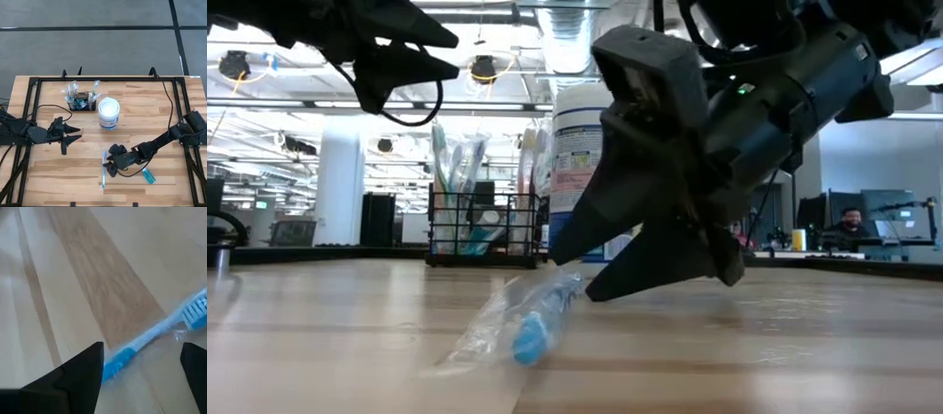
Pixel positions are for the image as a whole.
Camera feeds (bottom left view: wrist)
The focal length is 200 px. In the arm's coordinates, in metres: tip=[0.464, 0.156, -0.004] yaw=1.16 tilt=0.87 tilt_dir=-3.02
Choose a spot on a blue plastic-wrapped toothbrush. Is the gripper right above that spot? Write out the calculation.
Blue plastic-wrapped toothbrush: pixel (170, 321)
Where the gripper would land: (153, 353)
Offset right in the picture ≈ 0.013 m
Offset up in the picture ≈ 0.018 m
Picture right, in the arm's axes = (cos(yaw), sin(yaw)) = (cos(1.16), sin(1.16)) = (0.399, 0.917)
Picture up, in the arm's axes = (-sin(yaw), cos(yaw)) = (-0.917, 0.399)
Move = offset right × picture right + offset up × picture up = 0.013 × (0.399, 0.917) + 0.018 × (-0.917, 0.399) = (-0.011, 0.019) m
New position = tip + move = (0.464, 0.156) + (-0.011, 0.019) = (0.453, 0.175) m
Distance to move = √((-0.011)² + 0.019²) = 0.022 m
Lined up (within 0.02 m)? 0.022 ≥ 0.02, so no
